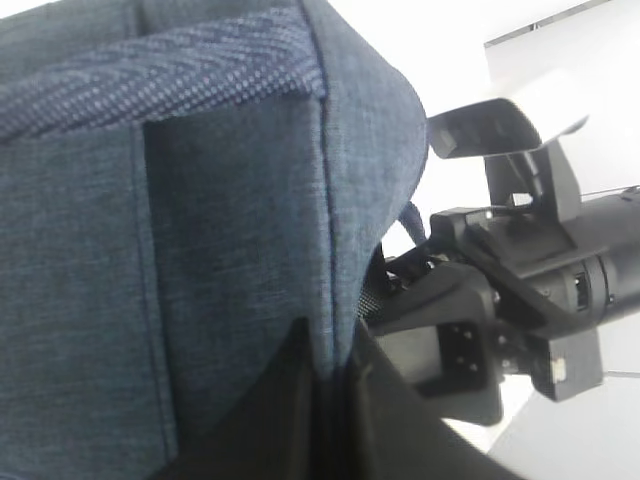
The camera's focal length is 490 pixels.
Q: Find the depth of pixel (85, 357). Answer in inches. Reply in plain English.
A: 4 inches, roughly.
Q: Find the depth of pixel (88, 333). Answer in inches. Reply in plain English.
A: 4 inches, roughly.
Q: Find the depth of pixel (254, 406). Answer in inches. Reply in plain English.
A: 3 inches, roughly.
